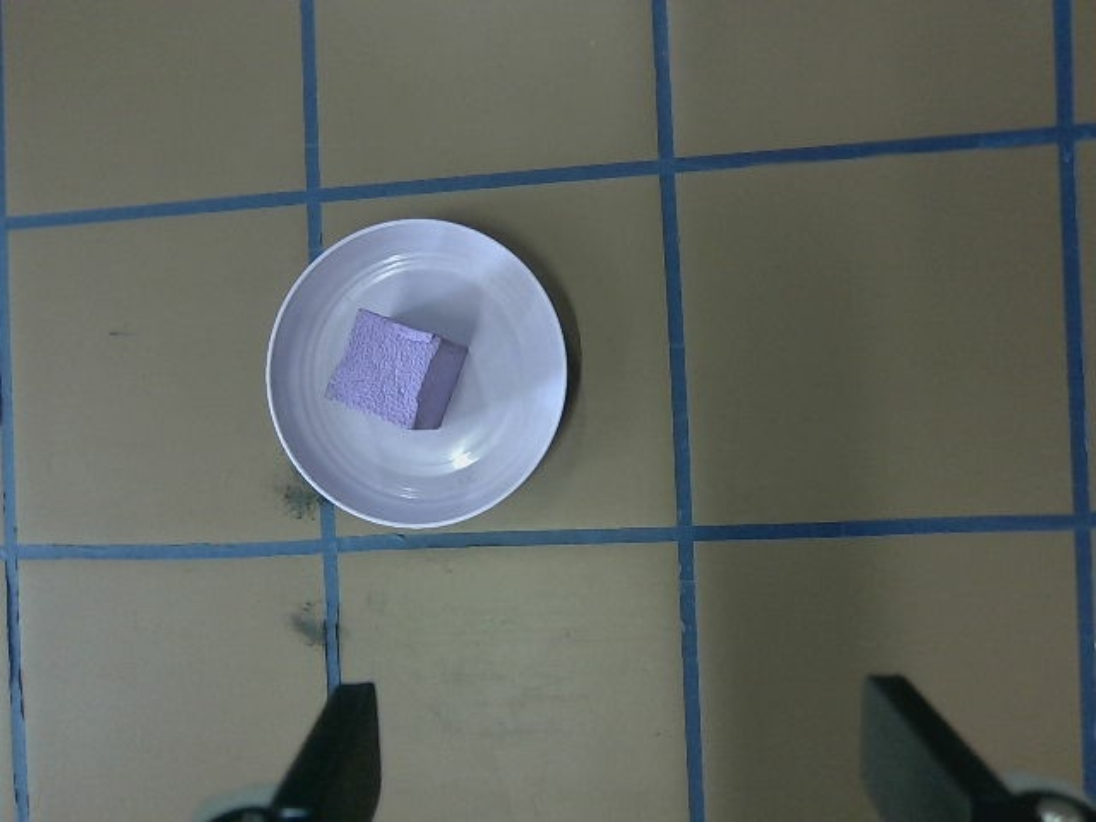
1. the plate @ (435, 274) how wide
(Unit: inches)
about 7.7 in
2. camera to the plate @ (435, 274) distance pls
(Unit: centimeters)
about 52.6 cm
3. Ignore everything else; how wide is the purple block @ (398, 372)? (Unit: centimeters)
about 7.2 cm
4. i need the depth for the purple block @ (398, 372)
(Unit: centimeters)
about 47.4 cm
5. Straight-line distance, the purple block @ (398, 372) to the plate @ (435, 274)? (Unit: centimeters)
about 8.6 cm
